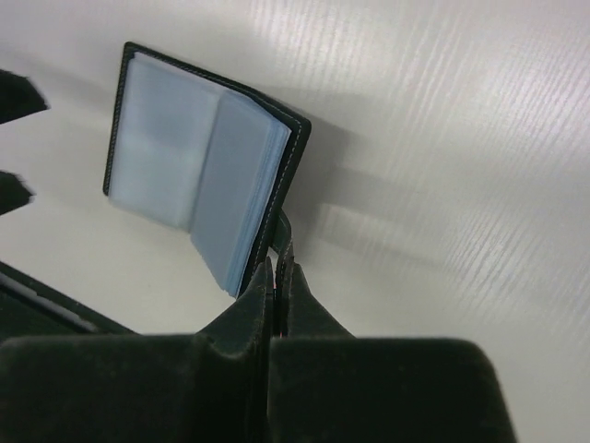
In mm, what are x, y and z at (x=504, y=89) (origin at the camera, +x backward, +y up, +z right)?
(-169, 63, 98)

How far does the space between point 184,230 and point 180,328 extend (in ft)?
0.278

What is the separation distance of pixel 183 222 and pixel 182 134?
5.6 cm

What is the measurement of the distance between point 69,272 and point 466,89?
314 mm

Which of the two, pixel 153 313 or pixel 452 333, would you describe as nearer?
pixel 452 333

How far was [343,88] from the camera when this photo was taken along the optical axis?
0.626ft

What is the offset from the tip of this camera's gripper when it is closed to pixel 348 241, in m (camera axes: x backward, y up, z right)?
(-0.064, 0.009, 0.036)

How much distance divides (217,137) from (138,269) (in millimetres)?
128

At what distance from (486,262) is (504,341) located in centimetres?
4.9

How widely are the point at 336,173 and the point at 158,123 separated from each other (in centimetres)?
11.2

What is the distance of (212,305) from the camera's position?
10.17 inches

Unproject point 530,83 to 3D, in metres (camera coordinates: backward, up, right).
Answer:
(-0.165, 0.065, 0.108)

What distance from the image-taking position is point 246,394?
5.2 cm

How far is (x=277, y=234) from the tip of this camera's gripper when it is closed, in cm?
2.5

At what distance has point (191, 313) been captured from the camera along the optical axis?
0.875 feet

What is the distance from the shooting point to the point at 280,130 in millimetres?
158

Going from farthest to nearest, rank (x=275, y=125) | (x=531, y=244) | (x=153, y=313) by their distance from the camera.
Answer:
(x=153, y=313), (x=531, y=244), (x=275, y=125)

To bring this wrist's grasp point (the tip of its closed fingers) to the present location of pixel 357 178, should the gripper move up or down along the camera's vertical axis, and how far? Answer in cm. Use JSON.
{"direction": "up", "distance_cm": 4.5}

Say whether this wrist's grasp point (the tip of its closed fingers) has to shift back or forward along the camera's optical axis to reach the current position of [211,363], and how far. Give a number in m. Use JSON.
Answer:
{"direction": "back", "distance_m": 0.108}

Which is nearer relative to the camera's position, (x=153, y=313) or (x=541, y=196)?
(x=541, y=196)

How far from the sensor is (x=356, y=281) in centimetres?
21.9

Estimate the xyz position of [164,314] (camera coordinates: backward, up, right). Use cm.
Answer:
(-27.5, -6.9, -10.2)

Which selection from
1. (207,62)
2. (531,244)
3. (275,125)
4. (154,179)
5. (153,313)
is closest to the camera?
(275,125)

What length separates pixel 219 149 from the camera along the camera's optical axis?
202 mm

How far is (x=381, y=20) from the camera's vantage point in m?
0.177

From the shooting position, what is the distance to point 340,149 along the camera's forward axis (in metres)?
0.200

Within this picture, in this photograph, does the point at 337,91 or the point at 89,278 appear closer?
the point at 337,91
